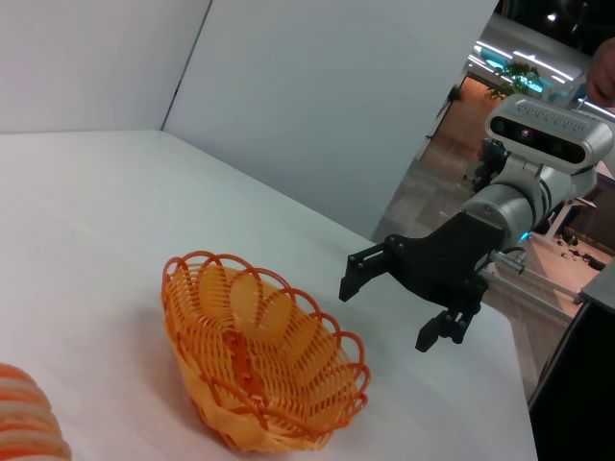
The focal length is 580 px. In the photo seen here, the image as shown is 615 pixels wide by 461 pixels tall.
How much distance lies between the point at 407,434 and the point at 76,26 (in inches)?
19.98

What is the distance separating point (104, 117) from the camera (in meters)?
0.738

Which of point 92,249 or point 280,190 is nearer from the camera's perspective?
point 92,249

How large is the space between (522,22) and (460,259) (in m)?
4.597

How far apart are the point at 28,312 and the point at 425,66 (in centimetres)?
62.7

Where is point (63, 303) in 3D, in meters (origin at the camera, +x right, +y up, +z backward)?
(-0.153, -0.045, -0.380)

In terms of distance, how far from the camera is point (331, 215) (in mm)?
892

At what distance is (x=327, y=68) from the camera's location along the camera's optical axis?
0.832 m

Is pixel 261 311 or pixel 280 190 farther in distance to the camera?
pixel 280 190

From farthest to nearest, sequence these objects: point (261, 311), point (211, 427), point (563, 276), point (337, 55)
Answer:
1. point (563, 276)
2. point (337, 55)
3. point (261, 311)
4. point (211, 427)

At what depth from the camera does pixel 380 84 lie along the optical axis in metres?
0.826

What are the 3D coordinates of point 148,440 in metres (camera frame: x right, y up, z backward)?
(-0.078, -0.106, -0.303)

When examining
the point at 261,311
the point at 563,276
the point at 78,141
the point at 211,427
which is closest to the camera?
the point at 211,427

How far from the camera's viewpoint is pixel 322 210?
89.3 centimetres

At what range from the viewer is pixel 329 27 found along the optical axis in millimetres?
815

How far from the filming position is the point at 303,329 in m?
0.409

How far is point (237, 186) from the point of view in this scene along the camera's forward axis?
31.87 inches

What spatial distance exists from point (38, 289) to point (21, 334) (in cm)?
5.3

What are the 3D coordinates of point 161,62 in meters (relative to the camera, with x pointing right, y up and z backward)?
(-0.187, 0.230, -0.792)

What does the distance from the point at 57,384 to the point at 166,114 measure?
63.0 centimetres

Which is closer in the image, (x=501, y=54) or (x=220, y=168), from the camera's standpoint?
(x=220, y=168)

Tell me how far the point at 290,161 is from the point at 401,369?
44.7 cm

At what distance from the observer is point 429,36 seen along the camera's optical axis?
797 millimetres
